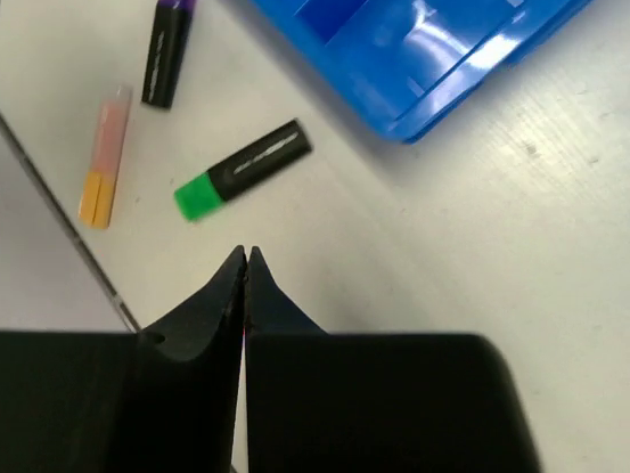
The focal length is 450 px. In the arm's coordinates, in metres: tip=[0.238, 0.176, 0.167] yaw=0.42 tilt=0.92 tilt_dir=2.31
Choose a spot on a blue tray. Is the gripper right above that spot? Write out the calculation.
Blue tray: pixel (403, 14)
Going straight down, the gripper lands at: (346, 226)
Error right in the image ~ 0.036 m
Error up in the image ~ 0.129 m
Image right, in the arm's axes = (cos(yaw), sin(yaw)) = (cos(0.42), sin(0.42)) = (0.913, 0.408)
Image up, in the arm's axes = (-sin(yaw), cos(yaw)) = (-0.408, 0.913)
Move = error right * image right + error up * image up = 0.036 * (0.913, 0.408) + 0.129 * (-0.408, 0.913) = (-0.020, 0.132) m
Target = tip + move = (0.238, 0.176) + (-0.020, 0.132) = (0.218, 0.308) m
Distance to move = sqrt((-0.020)**2 + 0.132**2) = 0.134 m
Lined up (within 0.02 m)? 0.134 >= 0.02, so no
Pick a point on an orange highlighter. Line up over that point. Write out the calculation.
Orange highlighter: pixel (97, 202)
Going straight down, the gripper lands at: (346, 226)
Error right in the image ~ -0.195 m
Error up in the image ~ 0.013 m
Image right, in the arm's axes = (cos(yaw), sin(yaw)) = (cos(0.42), sin(0.42)) = (0.913, 0.408)
Image up, in the arm's axes = (-sin(yaw), cos(yaw)) = (-0.408, 0.913)
Move = error right * image right + error up * image up = -0.195 * (0.913, 0.408) + 0.013 * (-0.408, 0.913) = (-0.183, -0.068) m
Target = tip + move = (0.238, 0.176) + (-0.183, -0.068) = (0.055, 0.108) m
Distance to move = sqrt((-0.183)**2 + (-0.068)**2) = 0.195 m
Lined up before the move (within 0.02 m)? 0.195 >= 0.02, so no
